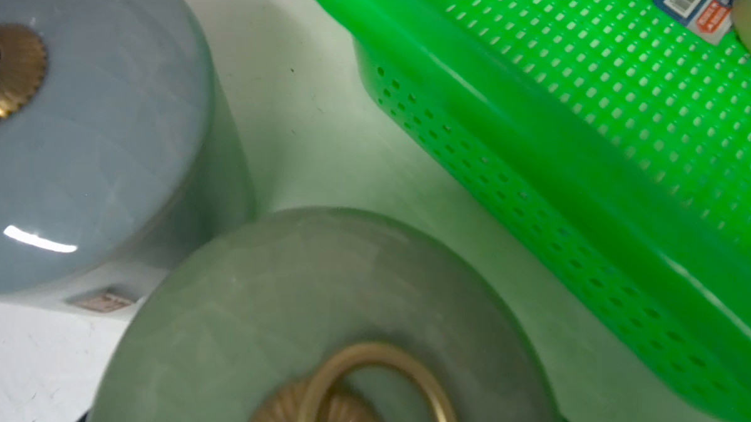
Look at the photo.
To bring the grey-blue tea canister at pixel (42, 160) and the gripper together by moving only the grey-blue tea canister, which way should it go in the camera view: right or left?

Right

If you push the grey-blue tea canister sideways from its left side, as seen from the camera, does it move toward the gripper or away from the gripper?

Toward the gripper

